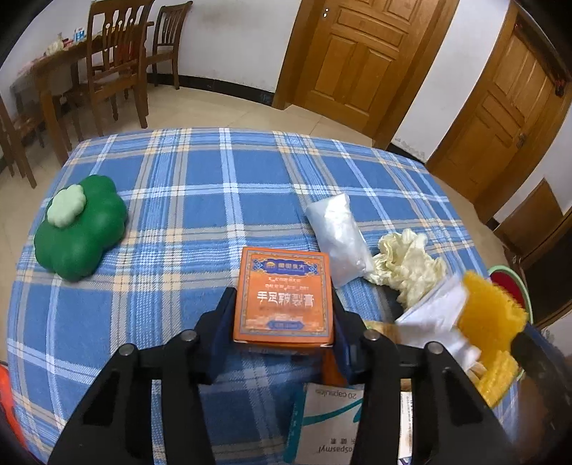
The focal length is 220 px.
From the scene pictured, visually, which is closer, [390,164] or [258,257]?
[258,257]

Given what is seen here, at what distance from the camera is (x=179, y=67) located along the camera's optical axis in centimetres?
147.3

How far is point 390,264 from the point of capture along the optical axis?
0.510 feet

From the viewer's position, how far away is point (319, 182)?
0.224m

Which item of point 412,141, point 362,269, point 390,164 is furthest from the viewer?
point 412,141

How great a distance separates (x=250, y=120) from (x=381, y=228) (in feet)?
4.866

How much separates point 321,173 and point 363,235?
0.281 ft

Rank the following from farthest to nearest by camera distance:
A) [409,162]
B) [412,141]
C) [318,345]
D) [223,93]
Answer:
1. [223,93]
2. [412,141]
3. [409,162]
4. [318,345]

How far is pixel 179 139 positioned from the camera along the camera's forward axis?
218mm

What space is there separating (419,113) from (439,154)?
39.0cm

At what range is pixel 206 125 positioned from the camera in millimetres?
1272

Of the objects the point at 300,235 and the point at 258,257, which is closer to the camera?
the point at 258,257

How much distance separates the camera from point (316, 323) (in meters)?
0.091

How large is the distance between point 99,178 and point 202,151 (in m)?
0.112

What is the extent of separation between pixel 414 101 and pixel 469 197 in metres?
1.230

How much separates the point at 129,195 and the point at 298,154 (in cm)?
18.6

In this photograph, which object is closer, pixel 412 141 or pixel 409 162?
pixel 409 162

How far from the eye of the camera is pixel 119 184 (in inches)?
6.42

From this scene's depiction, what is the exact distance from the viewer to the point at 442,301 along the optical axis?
0.109 metres

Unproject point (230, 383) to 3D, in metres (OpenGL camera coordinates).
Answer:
(-0.032, -0.087, -0.103)

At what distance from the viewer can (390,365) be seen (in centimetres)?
5.8

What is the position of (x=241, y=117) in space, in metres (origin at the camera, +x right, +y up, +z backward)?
(-0.313, 0.823, -1.410)

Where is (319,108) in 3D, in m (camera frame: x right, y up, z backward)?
(0.293, 1.080, -1.699)
